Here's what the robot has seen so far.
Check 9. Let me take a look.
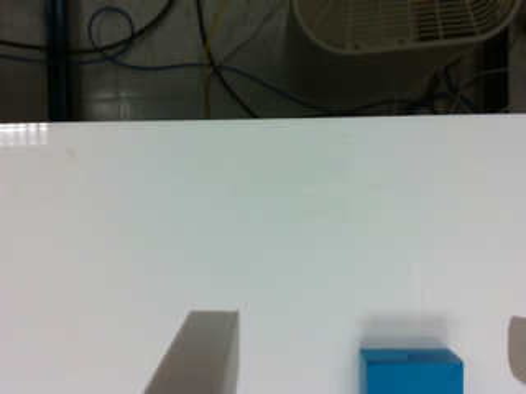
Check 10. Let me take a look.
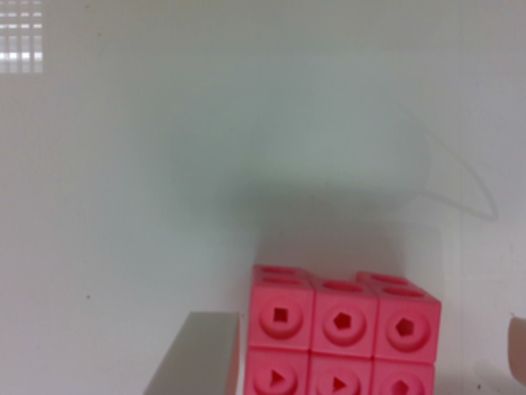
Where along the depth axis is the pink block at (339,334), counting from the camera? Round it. About 18 cm
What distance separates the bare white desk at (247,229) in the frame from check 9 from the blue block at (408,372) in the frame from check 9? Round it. About 16 cm
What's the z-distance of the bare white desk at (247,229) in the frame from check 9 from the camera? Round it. About 40 cm
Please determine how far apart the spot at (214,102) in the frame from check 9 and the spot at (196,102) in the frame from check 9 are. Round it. About 5 cm
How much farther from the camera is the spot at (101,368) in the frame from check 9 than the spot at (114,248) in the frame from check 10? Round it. 19 cm
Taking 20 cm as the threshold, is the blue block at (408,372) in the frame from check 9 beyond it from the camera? Yes
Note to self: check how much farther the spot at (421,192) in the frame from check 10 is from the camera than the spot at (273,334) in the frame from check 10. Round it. About 3 cm
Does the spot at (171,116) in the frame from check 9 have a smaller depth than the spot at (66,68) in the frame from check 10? No
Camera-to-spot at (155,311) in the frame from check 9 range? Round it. About 40 cm
